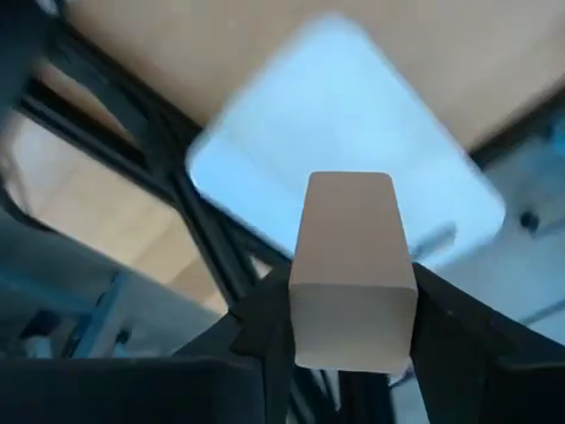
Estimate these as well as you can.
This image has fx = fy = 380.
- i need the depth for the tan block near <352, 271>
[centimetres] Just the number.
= 9.0
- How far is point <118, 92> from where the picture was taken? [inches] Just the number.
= 11.3
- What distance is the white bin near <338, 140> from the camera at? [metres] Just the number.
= 0.322
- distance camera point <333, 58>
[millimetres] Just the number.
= 283
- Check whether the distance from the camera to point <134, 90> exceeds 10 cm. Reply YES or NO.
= YES
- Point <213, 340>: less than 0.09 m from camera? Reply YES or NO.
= YES
